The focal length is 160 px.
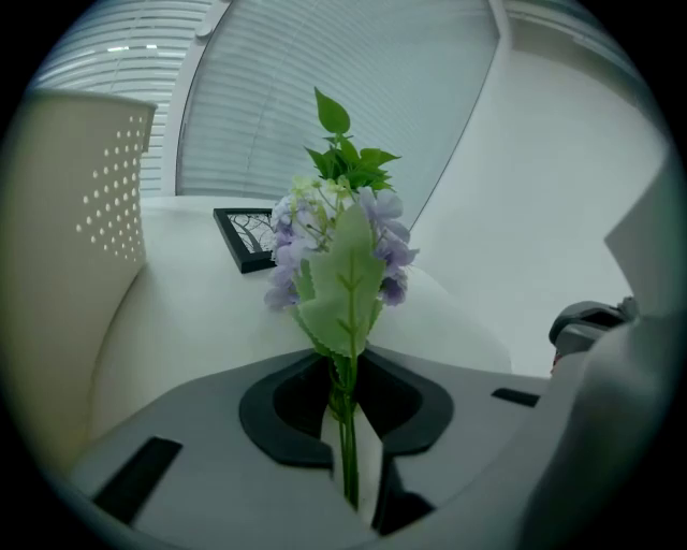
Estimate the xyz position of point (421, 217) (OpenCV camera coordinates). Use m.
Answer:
(0.469, -0.331, 0.889)

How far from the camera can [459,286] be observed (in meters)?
0.808

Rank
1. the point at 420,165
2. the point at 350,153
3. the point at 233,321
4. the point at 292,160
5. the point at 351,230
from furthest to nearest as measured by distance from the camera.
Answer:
1. the point at 420,165
2. the point at 292,160
3. the point at 350,153
4. the point at 233,321
5. the point at 351,230

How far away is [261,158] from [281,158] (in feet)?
0.161

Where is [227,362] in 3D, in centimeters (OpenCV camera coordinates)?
(-7.6, 5.9, 8.5)

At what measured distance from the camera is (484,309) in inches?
28.62

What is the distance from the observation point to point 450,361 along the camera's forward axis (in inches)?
6.40

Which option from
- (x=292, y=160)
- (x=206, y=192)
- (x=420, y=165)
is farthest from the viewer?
(x=420, y=165)

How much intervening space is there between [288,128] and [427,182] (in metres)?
0.737

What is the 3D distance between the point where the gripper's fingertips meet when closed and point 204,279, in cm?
14.7

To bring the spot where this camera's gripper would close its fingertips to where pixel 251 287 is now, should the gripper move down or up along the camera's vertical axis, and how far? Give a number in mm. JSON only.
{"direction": "up", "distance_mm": 39}

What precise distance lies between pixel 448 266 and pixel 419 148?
2.103 ft

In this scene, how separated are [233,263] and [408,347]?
21.0 cm

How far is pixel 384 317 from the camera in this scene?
183 millimetres

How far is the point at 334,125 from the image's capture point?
0.198 m

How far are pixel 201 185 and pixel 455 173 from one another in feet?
3.581

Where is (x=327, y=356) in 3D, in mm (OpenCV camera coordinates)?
(-9, 52, 94)

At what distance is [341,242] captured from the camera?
8.8 cm

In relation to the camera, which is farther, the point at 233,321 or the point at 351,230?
the point at 233,321

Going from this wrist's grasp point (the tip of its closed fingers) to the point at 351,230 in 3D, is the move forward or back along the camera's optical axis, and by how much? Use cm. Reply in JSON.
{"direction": "back", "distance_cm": 2.1}

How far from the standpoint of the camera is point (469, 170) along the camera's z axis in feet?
2.153

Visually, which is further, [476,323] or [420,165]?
[420,165]

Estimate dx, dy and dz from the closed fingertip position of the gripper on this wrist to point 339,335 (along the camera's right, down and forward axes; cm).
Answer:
(-1.0, -1.8, -2.2)

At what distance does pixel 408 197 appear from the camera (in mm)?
721

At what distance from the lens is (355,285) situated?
0.291 ft

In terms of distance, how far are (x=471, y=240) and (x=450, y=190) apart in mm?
299

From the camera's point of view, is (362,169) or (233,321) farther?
(362,169)
